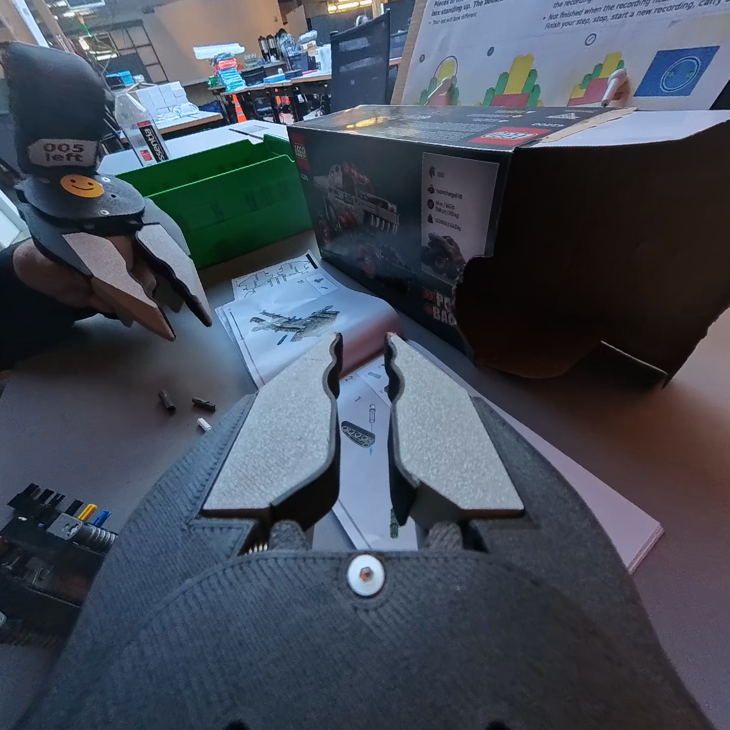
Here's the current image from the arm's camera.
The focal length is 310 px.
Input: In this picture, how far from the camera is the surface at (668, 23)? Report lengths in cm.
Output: Roughly 19.3 centimetres.
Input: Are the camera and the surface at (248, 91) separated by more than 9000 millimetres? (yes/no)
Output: No
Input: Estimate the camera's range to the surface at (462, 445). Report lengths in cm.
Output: Roughly 7.9 centimetres.
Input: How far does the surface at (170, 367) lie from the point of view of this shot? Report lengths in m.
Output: Depth: 0.296 metres.
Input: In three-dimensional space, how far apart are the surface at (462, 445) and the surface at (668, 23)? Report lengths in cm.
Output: They're about 31.0 centimetres apart.
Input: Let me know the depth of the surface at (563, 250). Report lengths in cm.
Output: It's 22.9 centimetres away.
